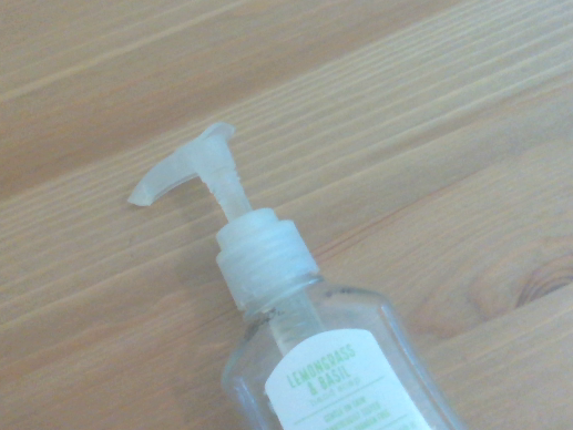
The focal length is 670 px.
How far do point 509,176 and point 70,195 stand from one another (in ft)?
0.48

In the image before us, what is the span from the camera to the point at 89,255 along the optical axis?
0.22 metres

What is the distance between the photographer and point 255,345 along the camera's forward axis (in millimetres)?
184

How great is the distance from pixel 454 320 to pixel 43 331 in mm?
130

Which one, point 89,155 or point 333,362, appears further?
point 89,155

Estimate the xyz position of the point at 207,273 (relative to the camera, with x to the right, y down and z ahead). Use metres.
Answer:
(-0.026, 0.019, 0.218)

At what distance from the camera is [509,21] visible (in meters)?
0.24

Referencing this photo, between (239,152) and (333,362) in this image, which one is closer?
(333,362)

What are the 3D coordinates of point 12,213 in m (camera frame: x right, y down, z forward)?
(-0.091, -0.001, 0.223)

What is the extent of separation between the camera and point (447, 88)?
0.23 meters

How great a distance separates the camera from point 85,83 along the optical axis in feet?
0.77

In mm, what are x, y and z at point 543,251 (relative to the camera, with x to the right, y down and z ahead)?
(83, 12, 221)

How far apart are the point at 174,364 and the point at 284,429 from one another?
0.05 metres

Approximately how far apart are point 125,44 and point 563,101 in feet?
0.51

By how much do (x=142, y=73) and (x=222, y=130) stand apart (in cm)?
3.6

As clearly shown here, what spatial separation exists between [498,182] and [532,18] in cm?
6.4

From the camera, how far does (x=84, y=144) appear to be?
229mm

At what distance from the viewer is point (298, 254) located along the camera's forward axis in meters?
0.19

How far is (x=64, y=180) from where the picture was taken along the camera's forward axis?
226mm

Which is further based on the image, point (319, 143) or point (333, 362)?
point (319, 143)

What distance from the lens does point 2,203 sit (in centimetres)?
22.4
